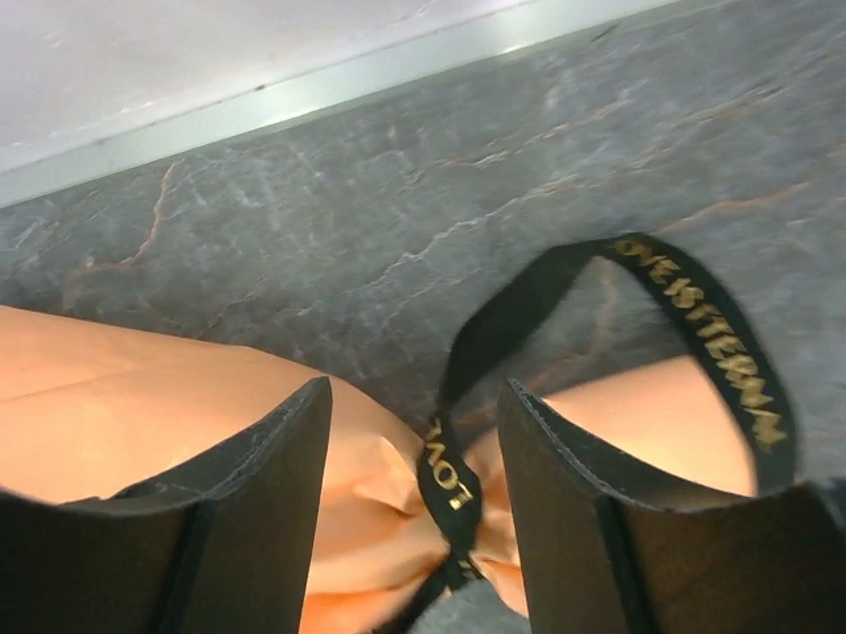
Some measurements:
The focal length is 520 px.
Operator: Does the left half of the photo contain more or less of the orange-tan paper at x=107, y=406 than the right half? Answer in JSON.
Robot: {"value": "more"}
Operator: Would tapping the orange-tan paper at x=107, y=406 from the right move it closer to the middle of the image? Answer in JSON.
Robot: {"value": "no"}
